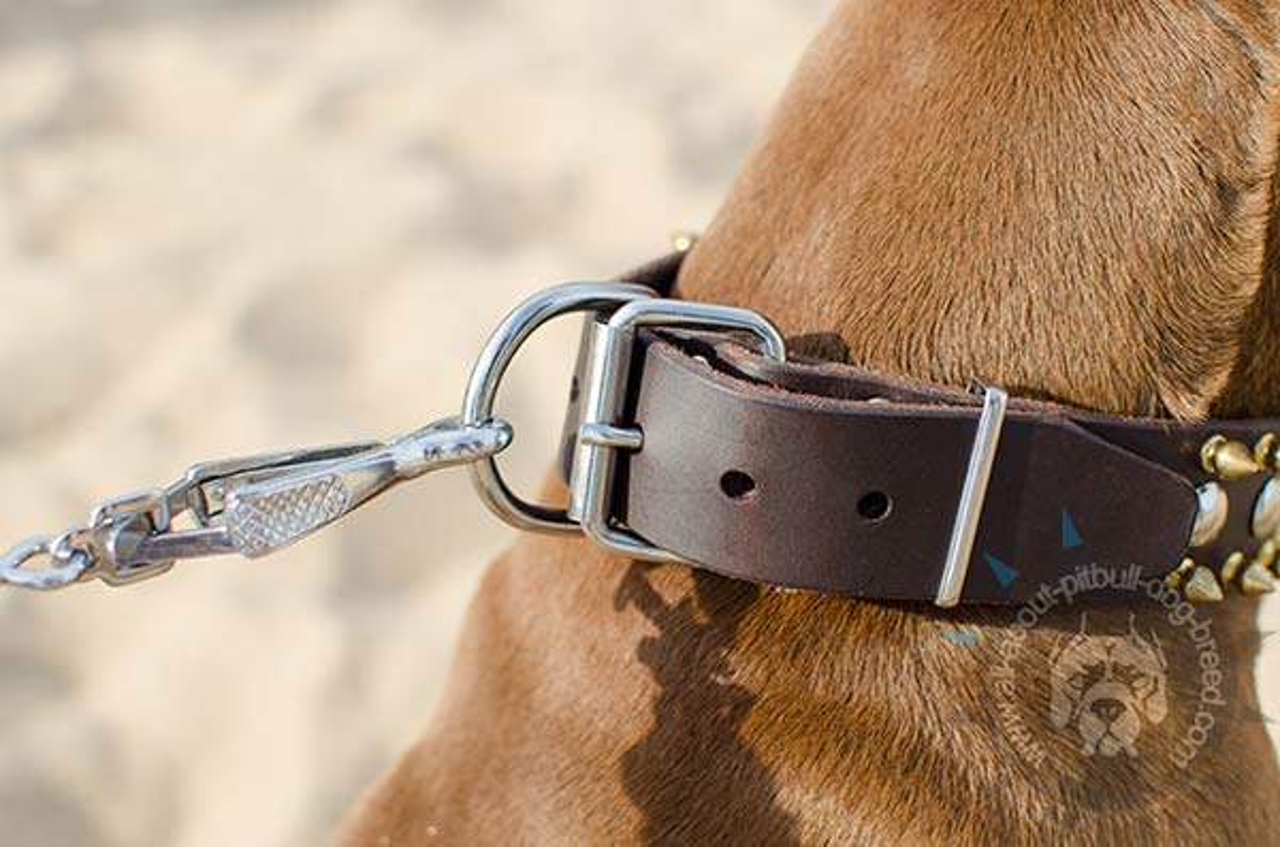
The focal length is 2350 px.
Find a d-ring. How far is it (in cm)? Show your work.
Position in the image: (498, 370)
Edge pixels: (491, 510), (564, 284)
Size in the image = √((564 − 491)² + (510 − 284)²) = 237 px
True size ≈ 4.4 cm
Distance from the camera = focal length × true size / size in the image = 2350 × 4.4 / 237 = 43.6 cm
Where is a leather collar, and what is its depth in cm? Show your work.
Position in the image: (907, 474)
Edge pixels: (568, 436), (1272, 525)
Size in the image = √((1272 − 568)² + (525 − 436)²) = 710 px
True size ≈ 12.9 cm
Distance from the camera = focal length × true size / size in the image = 2350 × 12.9 / 710 = 42.7 cm
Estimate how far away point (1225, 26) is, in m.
0.427
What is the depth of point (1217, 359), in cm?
43.5
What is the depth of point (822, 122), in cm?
45.3
